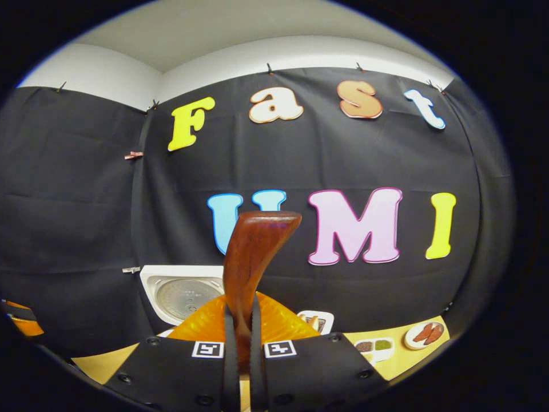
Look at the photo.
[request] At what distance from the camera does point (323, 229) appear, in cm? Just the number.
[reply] 65.1
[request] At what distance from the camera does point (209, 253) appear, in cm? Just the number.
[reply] 73.9
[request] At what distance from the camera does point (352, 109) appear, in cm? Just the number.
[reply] 64.7
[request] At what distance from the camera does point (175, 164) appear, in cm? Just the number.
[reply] 73.8
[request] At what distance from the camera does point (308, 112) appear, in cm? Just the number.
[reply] 69.4
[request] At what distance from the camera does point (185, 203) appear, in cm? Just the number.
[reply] 73.7
